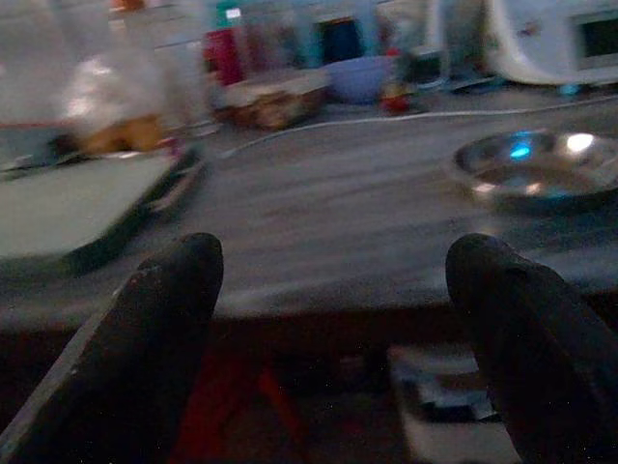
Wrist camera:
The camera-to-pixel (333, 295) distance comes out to 10 inches.
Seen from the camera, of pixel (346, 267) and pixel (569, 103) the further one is pixel (569, 103).
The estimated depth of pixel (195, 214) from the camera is 15 inches.
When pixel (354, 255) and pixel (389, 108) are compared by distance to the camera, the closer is pixel (354, 255).
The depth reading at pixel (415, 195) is 13 inches.
